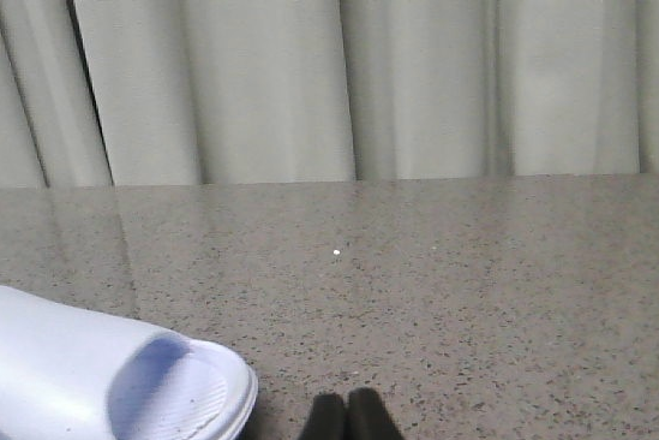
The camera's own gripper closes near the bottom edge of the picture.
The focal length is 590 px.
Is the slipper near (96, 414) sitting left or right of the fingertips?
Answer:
Left
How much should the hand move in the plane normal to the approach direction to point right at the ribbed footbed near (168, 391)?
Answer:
0.076 m to the left; 0.065 m down
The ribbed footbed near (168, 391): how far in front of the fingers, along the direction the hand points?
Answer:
0.123 m
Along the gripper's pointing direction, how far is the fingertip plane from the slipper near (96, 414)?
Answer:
0.079 m
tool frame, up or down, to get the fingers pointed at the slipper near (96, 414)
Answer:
Down
